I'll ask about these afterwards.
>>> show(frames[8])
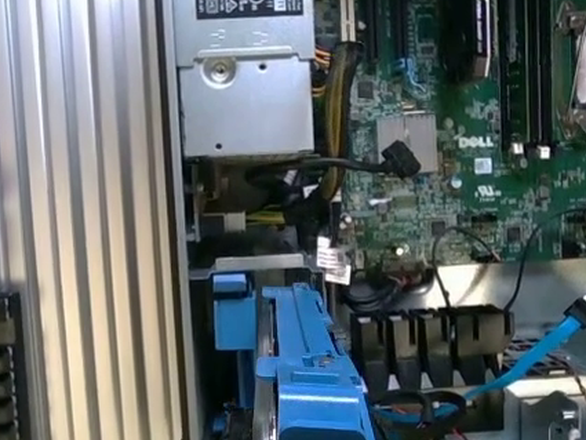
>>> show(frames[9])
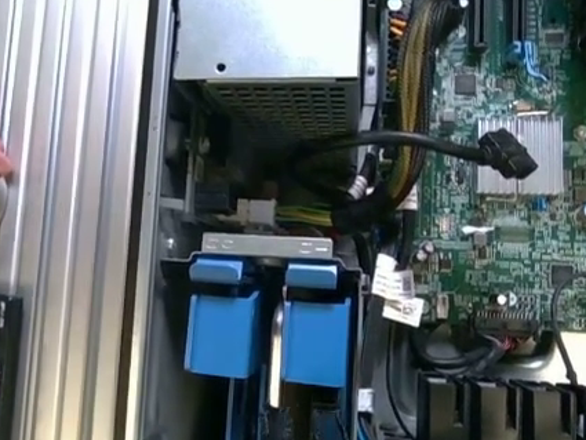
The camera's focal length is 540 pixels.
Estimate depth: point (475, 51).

~12 inches.

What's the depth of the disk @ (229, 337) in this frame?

~7 inches.

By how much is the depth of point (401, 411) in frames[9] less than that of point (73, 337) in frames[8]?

5 inches.

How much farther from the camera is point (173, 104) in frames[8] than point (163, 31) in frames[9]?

3 inches.

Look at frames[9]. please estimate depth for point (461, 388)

~9 inches.

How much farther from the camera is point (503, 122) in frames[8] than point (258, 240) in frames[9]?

9 inches.

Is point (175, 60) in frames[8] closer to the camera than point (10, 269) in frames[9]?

Yes.

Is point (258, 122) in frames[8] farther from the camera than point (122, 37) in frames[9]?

No.

